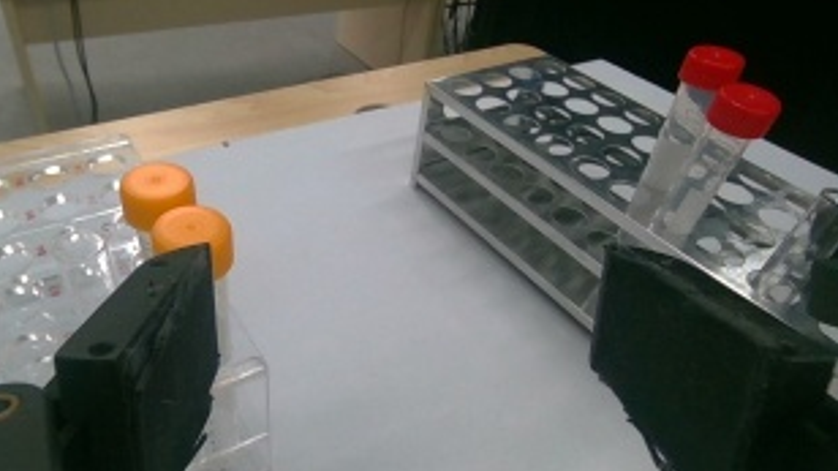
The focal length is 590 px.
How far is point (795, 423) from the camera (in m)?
0.067
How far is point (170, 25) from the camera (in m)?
1.460
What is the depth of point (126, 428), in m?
0.068
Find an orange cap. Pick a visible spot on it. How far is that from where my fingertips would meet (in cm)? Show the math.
Where the fingertips would meet: at (397, 285), depth ~ 11.2 cm
Orange cap: at (191, 227), depth ~ 15.3 cm
Ahead = object depth - fingertip depth = 15.3 - 11.2 = 4.1 cm
Right of the fingertips ~ -5.0 cm
Down from the fingertips ~ -1.4 cm
Distance = sqrt(ahead**2 + right**2 + down**2) = sqrt(4.1**2 + (-5.0)**2 + (-1.4)**2) = 6.6 cm
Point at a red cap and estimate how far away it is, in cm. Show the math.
Location: (744, 107)
Edges: (715, 96), (771, 124)
Apparent size = sqrt((771 - 715)**2 + (124 - 96)**2) = 63 px
Physical size ~ 2.1 cm
Depth = focal length * physical size / apparent size = 590 * 2.1 / 63 = 19.7 cm
